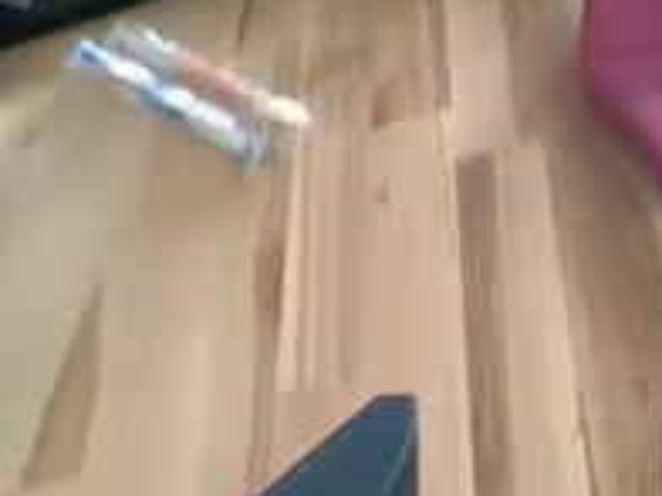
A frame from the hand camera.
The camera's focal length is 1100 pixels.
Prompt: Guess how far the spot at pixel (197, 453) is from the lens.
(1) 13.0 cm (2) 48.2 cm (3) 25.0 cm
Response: (2)

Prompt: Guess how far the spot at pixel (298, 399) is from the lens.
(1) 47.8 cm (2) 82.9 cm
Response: (1)

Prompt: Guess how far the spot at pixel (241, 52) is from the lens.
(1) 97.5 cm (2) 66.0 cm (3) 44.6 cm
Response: (2)

